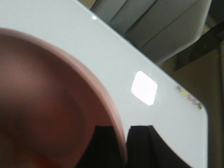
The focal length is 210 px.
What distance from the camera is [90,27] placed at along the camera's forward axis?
1.981 feet

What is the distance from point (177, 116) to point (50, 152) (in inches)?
22.25

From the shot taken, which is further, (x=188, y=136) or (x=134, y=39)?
(x=134, y=39)

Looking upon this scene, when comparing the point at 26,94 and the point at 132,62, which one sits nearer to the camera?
the point at 26,94

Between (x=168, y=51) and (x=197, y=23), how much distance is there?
177 millimetres

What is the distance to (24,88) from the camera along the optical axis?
0.159 metres

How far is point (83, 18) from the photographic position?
601 mm

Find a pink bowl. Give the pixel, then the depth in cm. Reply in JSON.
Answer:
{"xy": [34, 89], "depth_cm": 15.9}

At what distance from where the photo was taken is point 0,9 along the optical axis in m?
0.465

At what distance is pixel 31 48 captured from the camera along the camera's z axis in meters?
0.139

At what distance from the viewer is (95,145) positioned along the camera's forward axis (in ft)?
0.317

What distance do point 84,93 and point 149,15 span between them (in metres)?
0.992

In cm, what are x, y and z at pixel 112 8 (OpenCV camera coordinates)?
(0.1, -35.1, 100.4)

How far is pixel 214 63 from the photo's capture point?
1.408m

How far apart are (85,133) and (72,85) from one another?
0.122 feet

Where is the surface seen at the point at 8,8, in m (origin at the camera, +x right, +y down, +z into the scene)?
(-0.223, -0.165, 0.479)

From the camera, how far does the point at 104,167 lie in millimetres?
81
